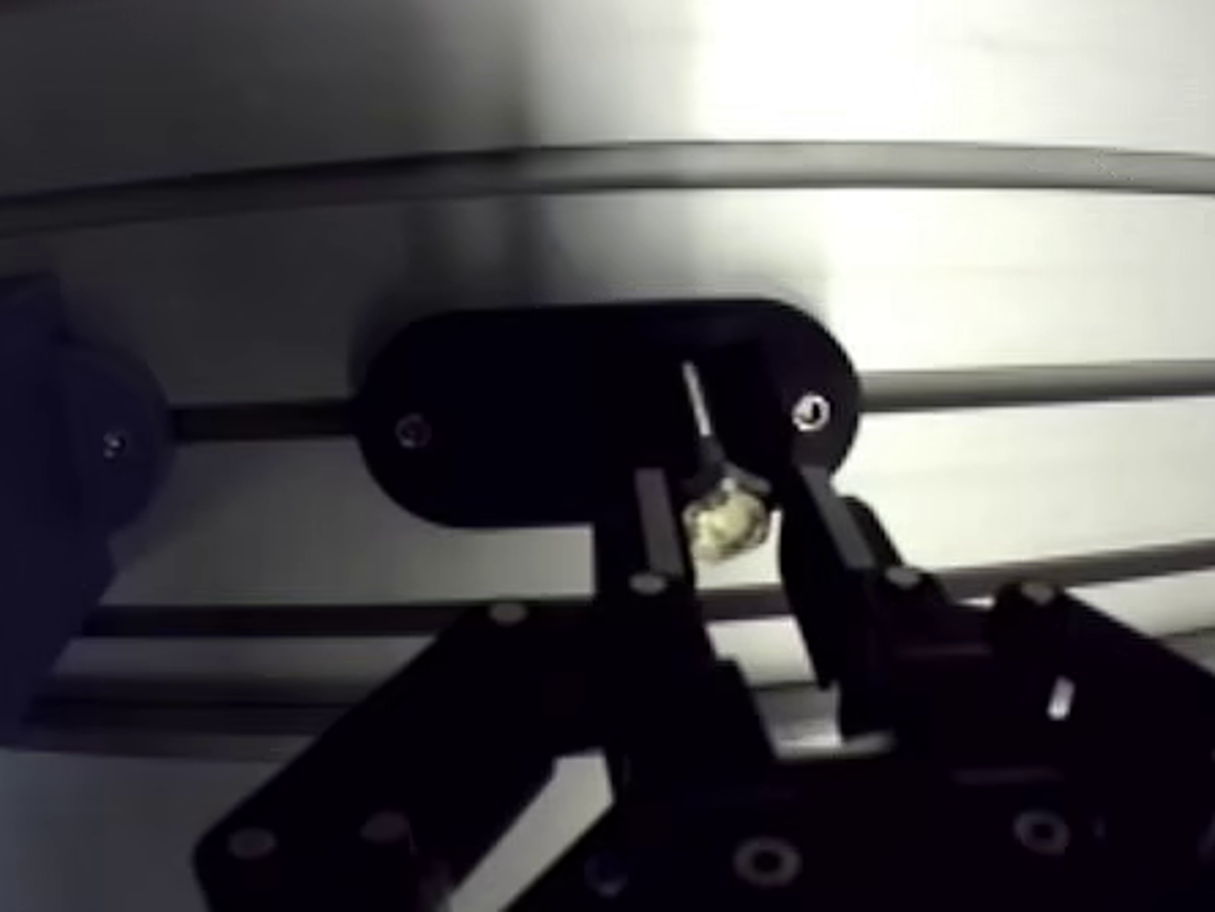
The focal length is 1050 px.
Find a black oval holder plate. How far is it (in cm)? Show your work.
Pixel: (522, 400)
Endpoints: (359, 424), (858, 402)
Size in pixels = √((858 - 359)² + (424 - 402)²) = 499 px
Actual size ≈ 10.2 cm
Depth = focal length · actual size / size in pixels = 1050 · 10.2 / 499 = 21.5 cm
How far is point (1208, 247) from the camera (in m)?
0.211
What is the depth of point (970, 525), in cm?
23.2
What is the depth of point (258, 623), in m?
0.244
